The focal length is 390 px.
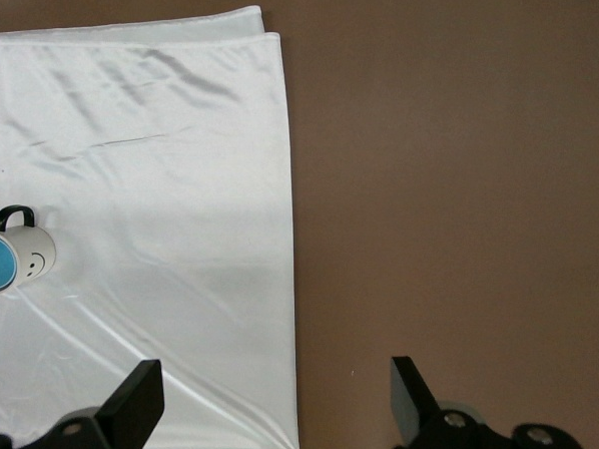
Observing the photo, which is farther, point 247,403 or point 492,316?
point 247,403

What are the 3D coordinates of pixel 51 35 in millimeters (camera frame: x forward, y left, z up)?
(580, 373, 284)

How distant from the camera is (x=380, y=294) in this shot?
0.61m

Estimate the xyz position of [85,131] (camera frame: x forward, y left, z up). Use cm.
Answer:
(60.1, 33.2, 14.4)

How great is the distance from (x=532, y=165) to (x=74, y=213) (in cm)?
71.2

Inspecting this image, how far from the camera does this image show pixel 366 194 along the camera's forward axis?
0.59 metres

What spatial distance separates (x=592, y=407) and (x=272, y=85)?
2.340 feet

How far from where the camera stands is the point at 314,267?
610 mm

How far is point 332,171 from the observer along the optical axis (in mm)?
586

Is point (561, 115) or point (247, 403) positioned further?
point (247, 403)

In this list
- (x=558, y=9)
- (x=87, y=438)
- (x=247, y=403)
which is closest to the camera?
(x=87, y=438)

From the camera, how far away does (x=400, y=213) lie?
1.930ft

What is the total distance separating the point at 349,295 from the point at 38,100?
57.0 cm

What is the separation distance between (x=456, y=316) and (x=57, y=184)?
2.187 feet

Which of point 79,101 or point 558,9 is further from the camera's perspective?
point 79,101

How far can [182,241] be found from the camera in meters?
0.62

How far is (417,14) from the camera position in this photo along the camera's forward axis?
21.35 inches

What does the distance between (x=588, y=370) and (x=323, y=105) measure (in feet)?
1.93

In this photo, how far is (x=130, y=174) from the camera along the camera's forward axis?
0.61 meters

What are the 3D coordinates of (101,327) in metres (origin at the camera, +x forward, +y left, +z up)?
(0.650, 0.332, -0.172)

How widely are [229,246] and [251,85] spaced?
0.25 m

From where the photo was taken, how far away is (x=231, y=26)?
22.01 inches

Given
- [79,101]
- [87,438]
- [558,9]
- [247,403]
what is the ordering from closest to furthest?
[87,438]
[558,9]
[79,101]
[247,403]
